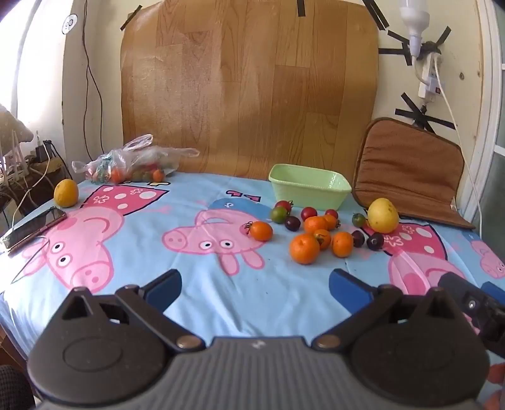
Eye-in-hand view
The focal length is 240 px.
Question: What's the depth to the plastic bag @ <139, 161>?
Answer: 53.2 centimeters

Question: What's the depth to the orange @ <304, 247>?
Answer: 30.3 centimeters

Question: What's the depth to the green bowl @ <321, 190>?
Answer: 43.5 centimeters

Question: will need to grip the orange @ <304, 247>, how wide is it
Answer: 4.0 centimeters

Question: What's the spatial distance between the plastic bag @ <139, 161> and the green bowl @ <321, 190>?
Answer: 44.2 centimeters

